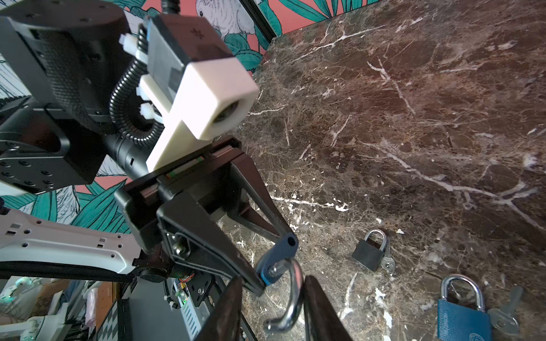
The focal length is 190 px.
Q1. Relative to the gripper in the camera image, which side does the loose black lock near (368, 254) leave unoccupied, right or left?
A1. Left.

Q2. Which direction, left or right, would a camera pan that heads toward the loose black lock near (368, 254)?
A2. Right.

